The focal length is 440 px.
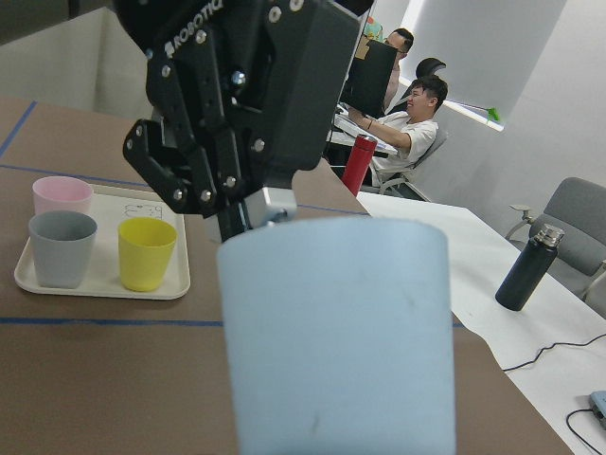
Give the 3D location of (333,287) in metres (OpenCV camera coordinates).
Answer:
(0.007, 0.015, 0.103)

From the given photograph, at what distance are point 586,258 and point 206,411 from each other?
236.1 centimetres

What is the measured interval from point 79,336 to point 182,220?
0.324 meters

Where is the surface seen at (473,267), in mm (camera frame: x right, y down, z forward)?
(486, 120, 1254)

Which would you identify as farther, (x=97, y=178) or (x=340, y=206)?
(x=340, y=206)

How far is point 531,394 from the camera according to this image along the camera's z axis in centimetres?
83.4

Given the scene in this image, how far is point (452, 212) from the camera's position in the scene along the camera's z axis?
162.2 cm

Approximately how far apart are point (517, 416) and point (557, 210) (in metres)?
2.180

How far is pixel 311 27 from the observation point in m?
0.151

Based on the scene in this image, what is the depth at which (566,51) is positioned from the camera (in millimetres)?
2640

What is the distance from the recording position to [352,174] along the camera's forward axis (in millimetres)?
1310

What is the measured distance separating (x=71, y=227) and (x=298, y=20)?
530mm

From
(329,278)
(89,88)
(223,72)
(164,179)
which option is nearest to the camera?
(329,278)

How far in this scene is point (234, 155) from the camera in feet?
0.552

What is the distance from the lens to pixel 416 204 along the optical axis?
5.175 feet

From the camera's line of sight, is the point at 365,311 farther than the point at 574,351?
No

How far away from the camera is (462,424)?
56.9 cm

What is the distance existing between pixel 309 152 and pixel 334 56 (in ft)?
0.118

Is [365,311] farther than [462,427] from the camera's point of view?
No

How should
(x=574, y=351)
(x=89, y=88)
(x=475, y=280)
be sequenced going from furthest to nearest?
1. (x=89, y=88)
2. (x=475, y=280)
3. (x=574, y=351)

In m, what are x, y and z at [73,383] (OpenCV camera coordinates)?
(-0.241, 0.165, 0.457)

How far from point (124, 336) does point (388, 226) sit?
19.80 inches

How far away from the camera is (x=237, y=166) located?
16.7 centimetres
